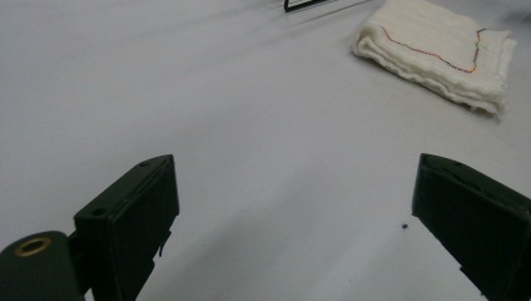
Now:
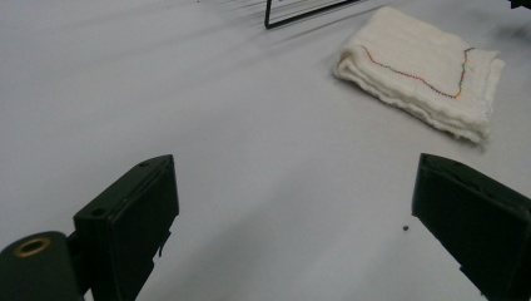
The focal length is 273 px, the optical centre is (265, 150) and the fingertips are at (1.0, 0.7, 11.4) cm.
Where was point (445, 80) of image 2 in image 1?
[460, 57]
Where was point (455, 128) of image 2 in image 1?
[472, 100]
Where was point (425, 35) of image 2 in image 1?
[438, 17]
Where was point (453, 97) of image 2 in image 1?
[469, 72]
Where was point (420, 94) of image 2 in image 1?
[437, 69]
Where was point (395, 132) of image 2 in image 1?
[414, 104]
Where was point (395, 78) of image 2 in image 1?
[412, 55]
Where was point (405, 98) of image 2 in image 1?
[423, 73]
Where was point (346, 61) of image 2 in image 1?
[365, 39]
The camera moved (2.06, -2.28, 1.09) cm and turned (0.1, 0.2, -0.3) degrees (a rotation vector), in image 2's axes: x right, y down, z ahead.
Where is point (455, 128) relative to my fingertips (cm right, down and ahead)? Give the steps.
Same point in image 1: (472, 100)
Lens distortion: small
Without the rotation = (472, 100) rotated by (-0.1, -0.2, 0.3) degrees = (471, 102)
Disparity in y = 102 - 128 = -26 px
Pixels from centre = 102 - 150 = -48 px
Depth = (focal length * move down - pixels from centre * move ahead) / disparity = (273 * (-2.28) - (-48) * 1.09) / (-26) = (-622.44 - (-52.32)) / (-26) = -570.12 / (-26) = 21.9 cm
Right of the camera ~ 15.4 cm
Down from the camera ~ -1.8 cm
Offset = (right, down, depth) - fingertips = (15.4, -1.8, 21.9) - (1.0, 0.7, 11.4) = (14.4, -2.5, 10.5) cm
Between the fingers? no
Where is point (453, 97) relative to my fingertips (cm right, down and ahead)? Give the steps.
Same point in image 1: (469, 72)
Lens distortion: small
Without the rotation = (469, 72) rotated by (-0.1, -0.2, 0.3) degrees = (468, 74)
Disparity in y = 74 - 97 = -23 px
Pixels from centre = 74 - 150 = -76 px
Depth = (focal length * move down - pixels from centre * move ahead) / disparity = (273 * (-2.28) - (-76) * 1.09) / (-23) = (-622.44 - (-82.84)) / (-23) = -539.6 / (-23) = 23.5 cm
Right of the camera ~ 16.4 cm
Down from the camera ~ -4.6 cm
Offset = (right, down, depth) - fingertips = (16.4, -4.6, 23.5) - (1.0, 0.7, 11.4) = (15.4, -5.3, 12.1) cm
Between the fingers? no
